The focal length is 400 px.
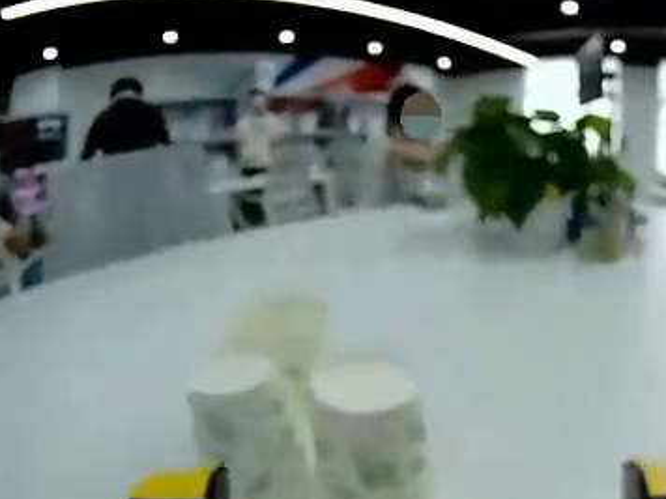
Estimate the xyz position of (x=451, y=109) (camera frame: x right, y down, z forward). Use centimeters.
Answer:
(191.4, -243.6, 630.6)

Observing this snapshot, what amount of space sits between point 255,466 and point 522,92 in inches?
247.28

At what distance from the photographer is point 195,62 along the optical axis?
4.53 meters

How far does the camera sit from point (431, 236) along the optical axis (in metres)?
0.85

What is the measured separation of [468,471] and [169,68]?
5.31 m

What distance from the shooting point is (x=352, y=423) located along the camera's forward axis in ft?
0.51

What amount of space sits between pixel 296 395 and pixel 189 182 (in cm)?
85.7

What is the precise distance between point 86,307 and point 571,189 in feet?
2.87

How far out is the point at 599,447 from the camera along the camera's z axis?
19.8cm

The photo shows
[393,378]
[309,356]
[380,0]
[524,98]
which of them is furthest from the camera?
[524,98]

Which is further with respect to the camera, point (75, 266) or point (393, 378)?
point (75, 266)

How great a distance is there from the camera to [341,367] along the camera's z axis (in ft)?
0.64

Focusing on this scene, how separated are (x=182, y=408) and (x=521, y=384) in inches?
11.26

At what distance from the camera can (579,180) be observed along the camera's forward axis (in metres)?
0.62

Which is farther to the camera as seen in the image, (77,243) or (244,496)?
(77,243)

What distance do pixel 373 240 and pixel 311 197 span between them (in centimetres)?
220.5

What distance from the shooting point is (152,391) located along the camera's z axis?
1.073ft

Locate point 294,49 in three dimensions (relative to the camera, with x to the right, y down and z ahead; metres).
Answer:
(-0.663, -2.855, 5.206)

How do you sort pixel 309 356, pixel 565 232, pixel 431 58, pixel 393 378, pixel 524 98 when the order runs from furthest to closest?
pixel 431 58
pixel 524 98
pixel 565 232
pixel 309 356
pixel 393 378

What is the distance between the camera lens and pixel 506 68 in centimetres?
537.1

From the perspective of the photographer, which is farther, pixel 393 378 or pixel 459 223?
pixel 459 223

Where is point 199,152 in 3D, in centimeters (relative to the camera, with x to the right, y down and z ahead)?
(-35.9, -25.9, 99.5)

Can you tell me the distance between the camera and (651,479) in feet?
0.21
